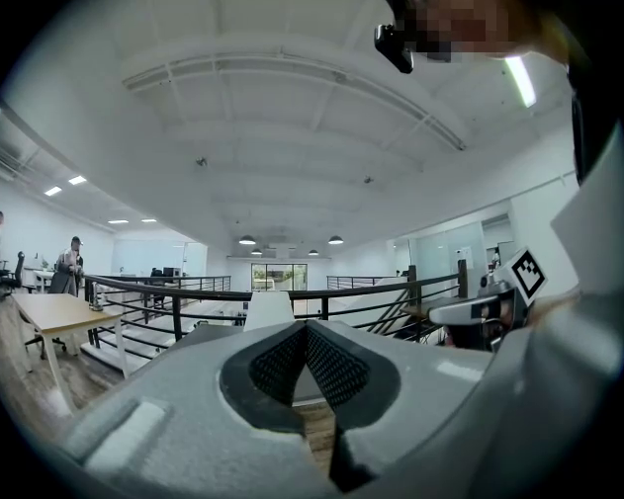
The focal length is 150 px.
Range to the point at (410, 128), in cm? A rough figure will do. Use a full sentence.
The distance from the camera to the point at (410, 128) is 203cm.
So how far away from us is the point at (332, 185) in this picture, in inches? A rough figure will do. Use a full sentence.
The depth of the point at (332, 185) is 158in.
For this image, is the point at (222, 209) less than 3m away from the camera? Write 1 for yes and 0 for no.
0
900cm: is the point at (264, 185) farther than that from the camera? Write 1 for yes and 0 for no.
0
